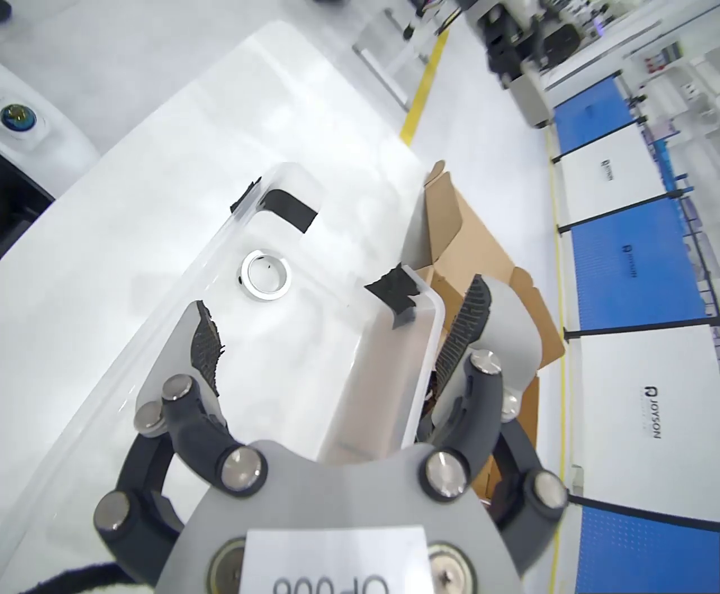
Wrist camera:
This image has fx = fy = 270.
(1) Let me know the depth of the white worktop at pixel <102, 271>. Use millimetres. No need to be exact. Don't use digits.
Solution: One hundred ninety millimetres
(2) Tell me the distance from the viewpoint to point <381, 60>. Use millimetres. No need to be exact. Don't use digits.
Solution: One thousand seven hundred one millimetres
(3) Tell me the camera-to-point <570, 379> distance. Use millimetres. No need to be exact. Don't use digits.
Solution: Two thousand two hundred ninety-eight millimetres
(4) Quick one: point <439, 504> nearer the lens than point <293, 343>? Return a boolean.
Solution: True
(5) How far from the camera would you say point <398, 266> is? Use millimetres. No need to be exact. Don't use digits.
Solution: Two hundred thirty-seven millimetres
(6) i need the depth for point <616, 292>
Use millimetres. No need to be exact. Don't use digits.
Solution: Two thousand four hundred thirty-five millimetres
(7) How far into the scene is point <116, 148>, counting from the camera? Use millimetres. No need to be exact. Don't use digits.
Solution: Two hundred ten millimetres
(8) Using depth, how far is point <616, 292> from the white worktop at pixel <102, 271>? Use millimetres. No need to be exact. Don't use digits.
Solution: Three thousand six hundred two millimetres
